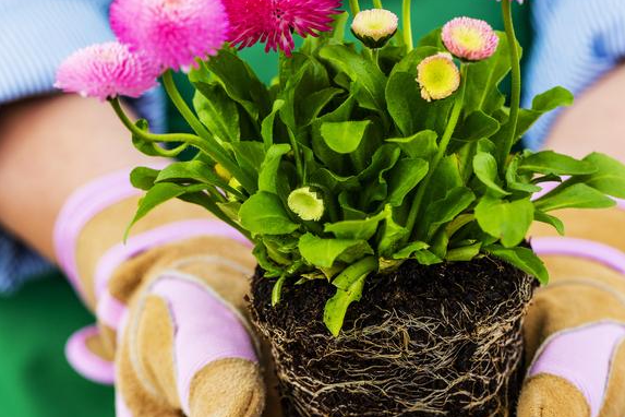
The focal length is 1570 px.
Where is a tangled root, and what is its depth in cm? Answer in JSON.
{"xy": [404, 380], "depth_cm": 55.0}
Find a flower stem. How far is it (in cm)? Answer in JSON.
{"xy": [437, 154], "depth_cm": 51.8}
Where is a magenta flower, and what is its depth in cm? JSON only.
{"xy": [277, 1], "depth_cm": 49.2}
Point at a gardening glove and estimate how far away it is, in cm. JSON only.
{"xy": [199, 395], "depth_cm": 56.8}
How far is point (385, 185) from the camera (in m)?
0.52
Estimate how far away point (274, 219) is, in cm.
52.1
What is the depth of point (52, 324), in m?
0.76
